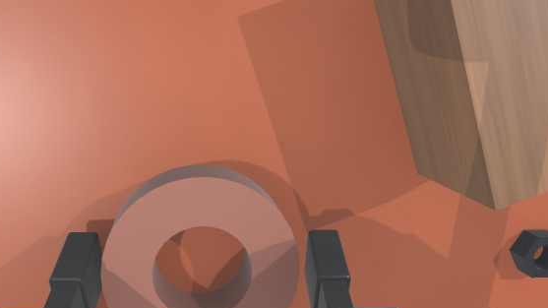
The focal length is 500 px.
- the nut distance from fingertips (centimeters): 11.9
